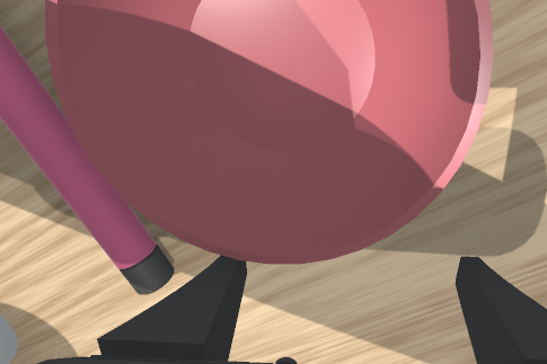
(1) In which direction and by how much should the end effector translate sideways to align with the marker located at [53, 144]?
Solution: Roughly 0.100 meters to the left.
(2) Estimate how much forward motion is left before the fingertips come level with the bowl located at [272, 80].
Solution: About 0.019 meters along the axis.
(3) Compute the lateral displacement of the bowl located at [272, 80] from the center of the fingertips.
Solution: It comes to 0.027 meters to the left.
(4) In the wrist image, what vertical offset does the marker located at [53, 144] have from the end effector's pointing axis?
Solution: Looks like 0.039 meters up.
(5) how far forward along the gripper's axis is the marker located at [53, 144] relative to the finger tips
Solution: 0.010 meters forward.
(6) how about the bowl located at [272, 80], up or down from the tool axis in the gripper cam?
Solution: I'd say up.
